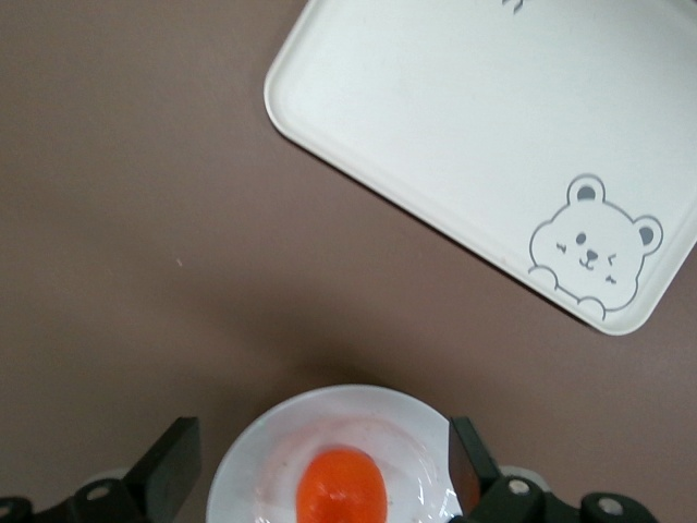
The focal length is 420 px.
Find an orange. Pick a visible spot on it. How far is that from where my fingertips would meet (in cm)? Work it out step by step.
Where the fingertips would meet: pixel (325, 425), depth ≈ 16.4 cm
Orange: pixel (342, 485), depth ≈ 32.8 cm
Forward = object depth - fingertip depth = 32.8 - 16.4 = 16.4 cm
Right of the fingertips ≈ 0.3 cm
Down from the fingertips ≈ 10.9 cm
Distance = sqrt(forward^2 + right^2 + down^2) = sqrt(16.4^2 + 0.3^2 + 10.9^2) = 19.7 cm
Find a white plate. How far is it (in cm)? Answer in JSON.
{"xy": [376, 420], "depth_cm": 35.4}
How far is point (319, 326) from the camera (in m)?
0.356
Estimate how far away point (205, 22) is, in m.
0.316
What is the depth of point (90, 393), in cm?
34.2
